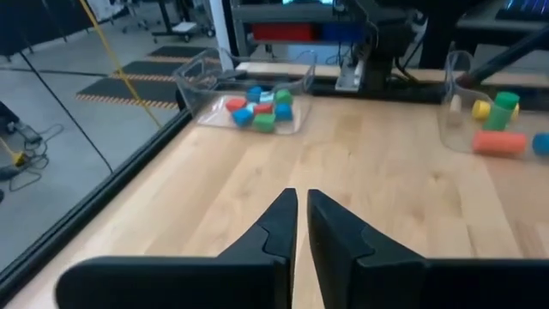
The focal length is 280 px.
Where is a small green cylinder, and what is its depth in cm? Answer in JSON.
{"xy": [506, 101], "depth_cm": 45.5}
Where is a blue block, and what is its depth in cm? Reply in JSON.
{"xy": [243, 116], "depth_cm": 52.9}
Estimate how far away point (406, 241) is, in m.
0.330
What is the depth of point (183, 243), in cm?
35.6
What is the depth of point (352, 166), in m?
0.441
